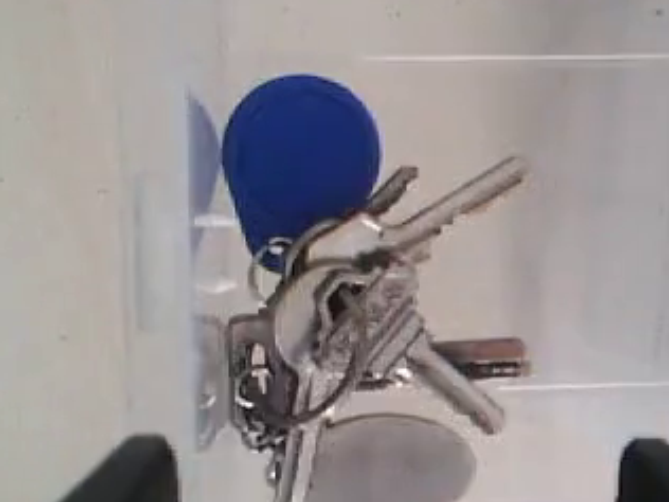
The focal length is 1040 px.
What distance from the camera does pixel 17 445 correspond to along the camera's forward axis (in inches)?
12.84

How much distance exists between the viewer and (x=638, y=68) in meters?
0.365

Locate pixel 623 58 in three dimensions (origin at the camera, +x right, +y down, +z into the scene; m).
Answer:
(0.102, -0.068, 0.362)

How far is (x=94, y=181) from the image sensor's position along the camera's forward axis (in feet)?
1.052

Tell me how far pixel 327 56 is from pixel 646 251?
0.457ft

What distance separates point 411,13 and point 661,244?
0.128m

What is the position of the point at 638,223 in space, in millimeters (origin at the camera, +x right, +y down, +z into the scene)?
(111, -10, 374)

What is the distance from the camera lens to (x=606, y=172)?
0.367 meters

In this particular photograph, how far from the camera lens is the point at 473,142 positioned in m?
0.351

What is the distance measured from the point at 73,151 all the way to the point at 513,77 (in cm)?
14.5

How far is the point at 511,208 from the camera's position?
358mm

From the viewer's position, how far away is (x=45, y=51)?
31.2 centimetres

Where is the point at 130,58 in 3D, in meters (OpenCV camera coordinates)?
(-0.061, -0.058, 0.318)

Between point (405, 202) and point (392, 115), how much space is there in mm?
29

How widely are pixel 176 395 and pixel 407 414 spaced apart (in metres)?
0.078

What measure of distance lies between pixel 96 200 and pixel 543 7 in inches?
6.31

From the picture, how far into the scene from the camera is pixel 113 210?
0.323 m

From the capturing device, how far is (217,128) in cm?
32.7
